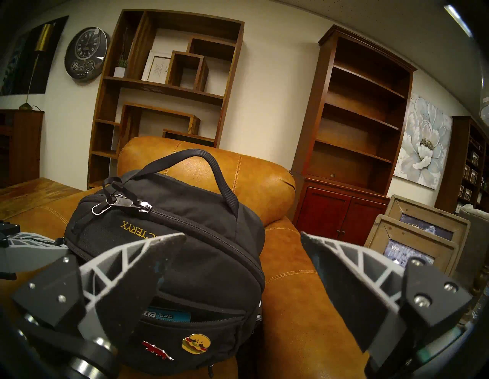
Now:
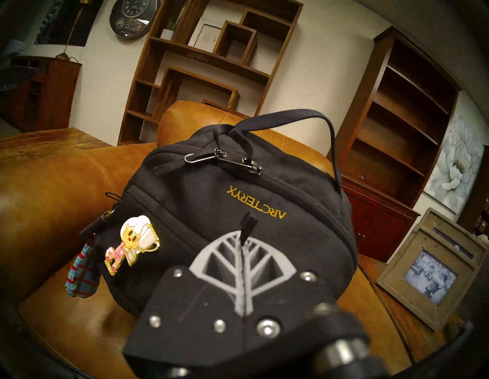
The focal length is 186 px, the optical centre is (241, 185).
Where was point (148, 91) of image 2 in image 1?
[110, 129]
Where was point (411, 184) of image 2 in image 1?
[379, 172]
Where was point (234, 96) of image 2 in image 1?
[192, 122]
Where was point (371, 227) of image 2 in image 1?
[348, 222]
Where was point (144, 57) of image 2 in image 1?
[101, 96]
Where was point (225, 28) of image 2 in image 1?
[173, 58]
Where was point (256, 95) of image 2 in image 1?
[215, 117]
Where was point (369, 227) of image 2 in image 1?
[347, 222]
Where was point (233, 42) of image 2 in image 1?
[184, 70]
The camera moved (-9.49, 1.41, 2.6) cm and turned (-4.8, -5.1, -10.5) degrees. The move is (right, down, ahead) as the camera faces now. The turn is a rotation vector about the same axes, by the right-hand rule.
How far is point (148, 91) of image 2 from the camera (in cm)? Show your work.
In image 1: (110, 129)
Lens distortion: too large to triangulate
Depth by eye ≈ 170.5 cm
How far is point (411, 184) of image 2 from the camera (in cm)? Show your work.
In image 1: (379, 172)
Lens distortion: too large to triangulate
Depth by eye ≈ 157.3 cm
